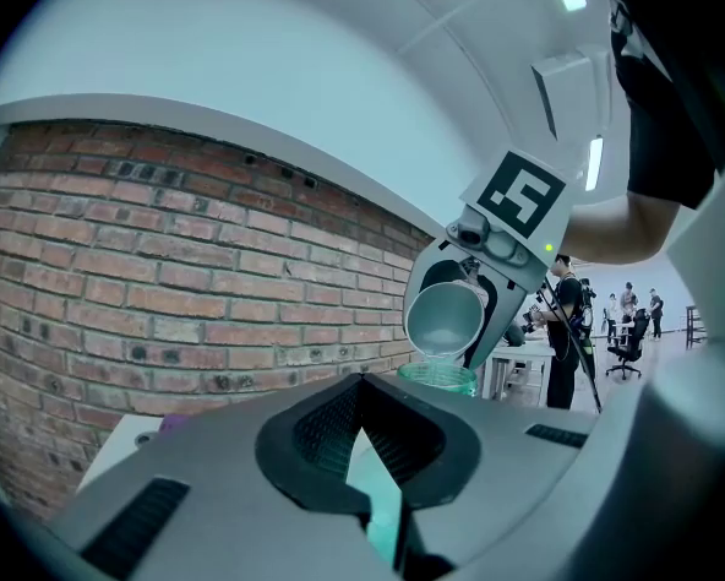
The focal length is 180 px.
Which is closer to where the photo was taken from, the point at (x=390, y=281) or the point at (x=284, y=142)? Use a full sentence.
Comparing the point at (x=390, y=281) and the point at (x=284, y=142), the smaller distance from the camera belongs to the point at (x=284, y=142).
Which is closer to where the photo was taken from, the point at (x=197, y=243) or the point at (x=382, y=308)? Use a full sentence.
Comparing the point at (x=197, y=243) and the point at (x=382, y=308), the smaller distance from the camera belongs to the point at (x=197, y=243).
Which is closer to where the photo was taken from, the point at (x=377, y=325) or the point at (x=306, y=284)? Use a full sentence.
Comparing the point at (x=377, y=325) and the point at (x=306, y=284), the smaller distance from the camera belongs to the point at (x=306, y=284).
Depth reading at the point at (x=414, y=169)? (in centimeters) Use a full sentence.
Looking through the camera, the point at (x=414, y=169) is about 66.9 centimeters away.
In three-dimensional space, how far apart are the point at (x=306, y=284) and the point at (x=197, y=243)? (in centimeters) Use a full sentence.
Between the point at (x=306, y=284) and the point at (x=197, y=243), the distance is 29.6 centimeters.
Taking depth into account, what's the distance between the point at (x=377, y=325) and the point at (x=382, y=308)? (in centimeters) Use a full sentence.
The point at (x=377, y=325) and the point at (x=382, y=308) sit about 6.7 centimeters from each other.
